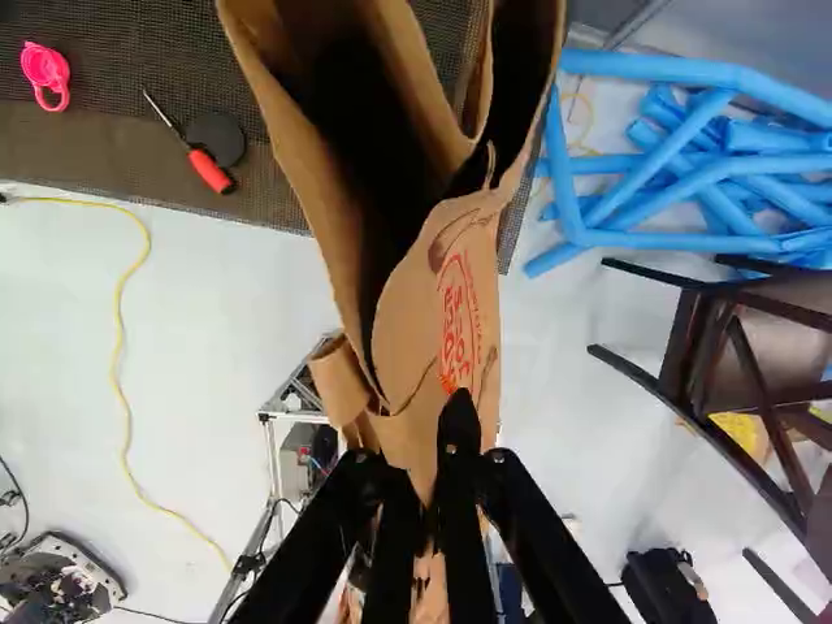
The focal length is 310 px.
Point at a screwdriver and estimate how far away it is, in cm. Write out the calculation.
Location: (200, 159)
Edges: (151, 106), (228, 191)
Size in the image = √((228 - 151)² + (191 - 106)²) = 115 px
True size ≈ 16.2 cm
Distance = focal length · true size / size in the image = 310 · 16.2 / 115 = 43.7 cm
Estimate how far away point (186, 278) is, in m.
1.140
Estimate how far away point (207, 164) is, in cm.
43.2
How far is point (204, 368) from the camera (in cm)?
126.2
